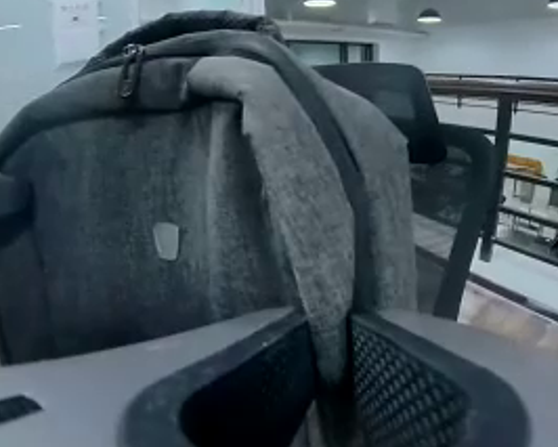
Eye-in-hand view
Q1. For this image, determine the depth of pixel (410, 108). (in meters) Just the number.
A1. 0.451

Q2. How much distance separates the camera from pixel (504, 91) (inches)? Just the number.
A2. 41.9

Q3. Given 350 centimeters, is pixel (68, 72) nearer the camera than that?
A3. yes

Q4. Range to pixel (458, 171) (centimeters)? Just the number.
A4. 49.2

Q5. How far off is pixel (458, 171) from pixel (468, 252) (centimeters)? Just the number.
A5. 14.4

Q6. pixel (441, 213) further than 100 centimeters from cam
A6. no

